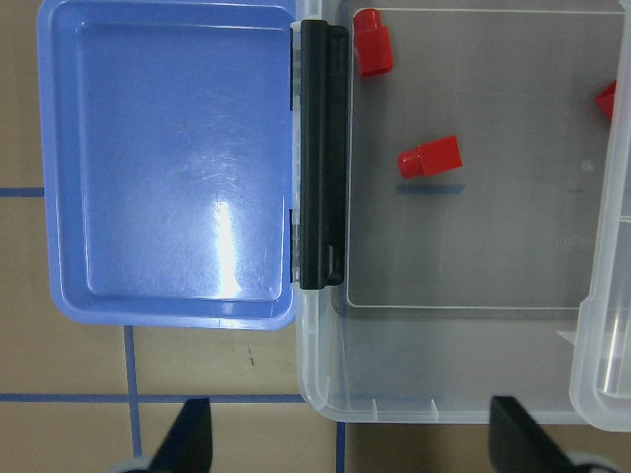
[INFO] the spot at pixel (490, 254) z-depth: 0.489 meters.
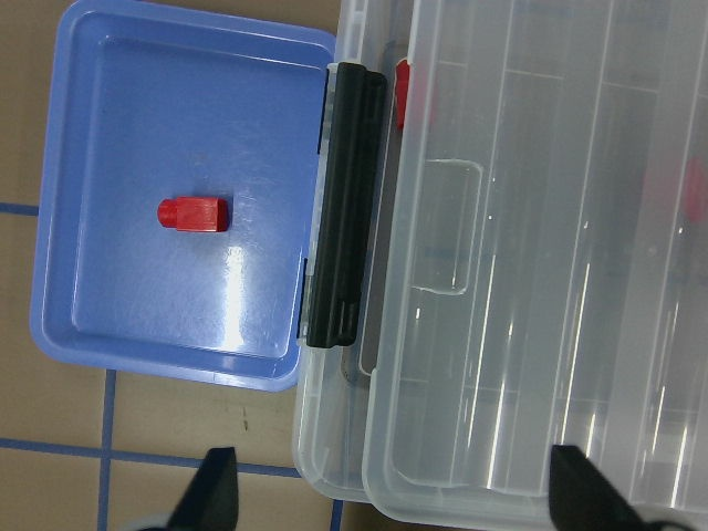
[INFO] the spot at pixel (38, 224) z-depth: 0.471 meters.
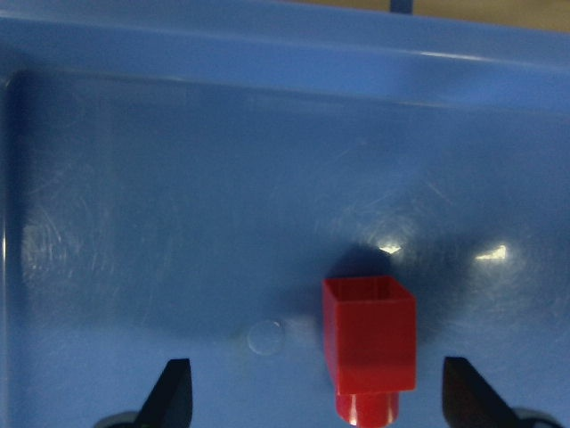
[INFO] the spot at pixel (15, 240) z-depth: 0.171 meters.
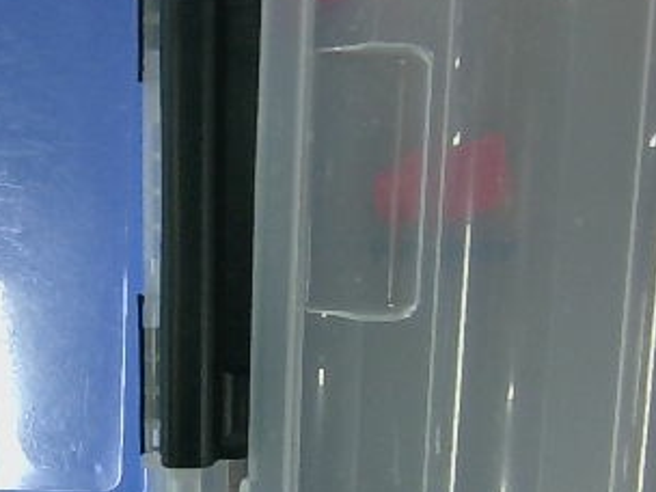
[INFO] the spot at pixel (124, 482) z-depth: 0.482 meters.
